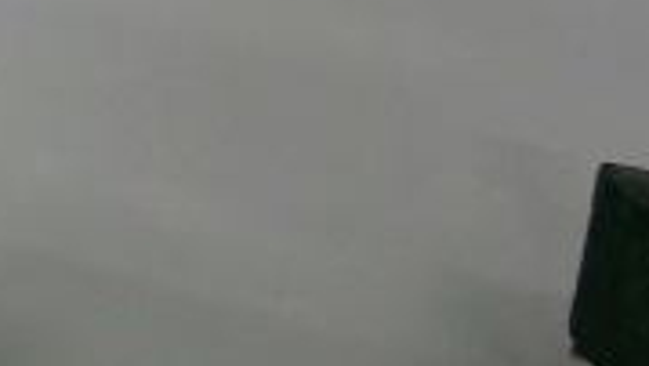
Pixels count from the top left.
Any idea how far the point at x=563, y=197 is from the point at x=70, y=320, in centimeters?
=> around 8.0 centimeters
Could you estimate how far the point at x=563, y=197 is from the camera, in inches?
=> around 5.4 inches
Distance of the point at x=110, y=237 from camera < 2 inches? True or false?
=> false
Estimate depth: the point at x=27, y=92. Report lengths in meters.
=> around 0.125 meters
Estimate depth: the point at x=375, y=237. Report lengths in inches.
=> around 5.0 inches
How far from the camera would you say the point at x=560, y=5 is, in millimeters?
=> around 153 millimeters
